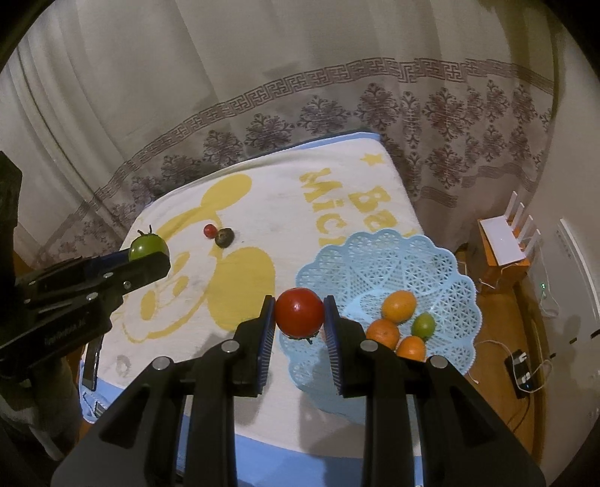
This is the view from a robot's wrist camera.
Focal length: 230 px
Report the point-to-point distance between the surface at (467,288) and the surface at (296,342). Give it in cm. Around 19.4 centimetres.
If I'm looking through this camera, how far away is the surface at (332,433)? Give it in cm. Around 19.1 centimetres.
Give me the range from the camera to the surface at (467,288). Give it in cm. Around 19.4 centimetres.
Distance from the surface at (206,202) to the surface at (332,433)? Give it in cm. Around 55.4 centimetres.
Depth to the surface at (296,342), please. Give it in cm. Around 23.2 centimetres.
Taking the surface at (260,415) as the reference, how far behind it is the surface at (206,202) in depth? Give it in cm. Around 32.3 centimetres.
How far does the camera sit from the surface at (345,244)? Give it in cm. Around 27.5 centimetres.
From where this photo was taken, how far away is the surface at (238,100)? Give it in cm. Around 49.1 centimetres.
